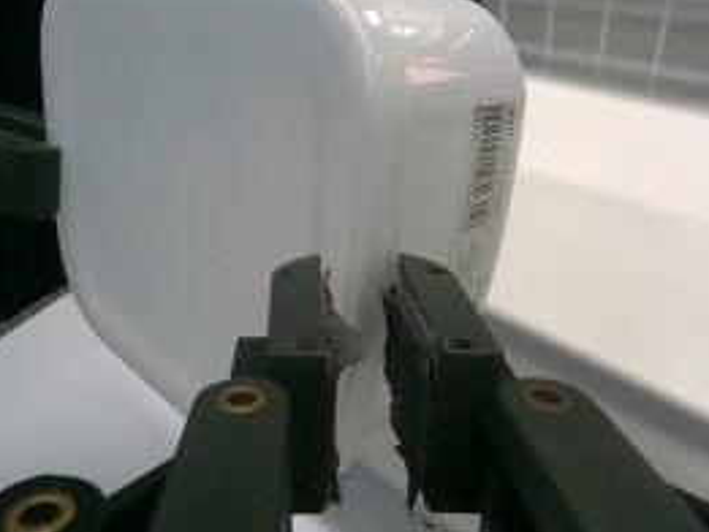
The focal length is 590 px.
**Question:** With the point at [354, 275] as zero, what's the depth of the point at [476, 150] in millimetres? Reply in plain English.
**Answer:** Behind the point at [354, 275], at a greater camera distance, sits the point at [476, 150], by 36 mm.

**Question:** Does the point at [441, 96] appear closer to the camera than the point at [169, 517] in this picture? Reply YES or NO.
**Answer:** NO

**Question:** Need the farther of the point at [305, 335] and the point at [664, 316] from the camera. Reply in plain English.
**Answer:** Measured from the camera, the farther of the point at [305, 335] and the point at [664, 316] is the point at [664, 316].

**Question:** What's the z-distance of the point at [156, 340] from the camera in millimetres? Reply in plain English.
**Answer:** In camera coordinates, the point at [156, 340] has a depth of 193 mm.

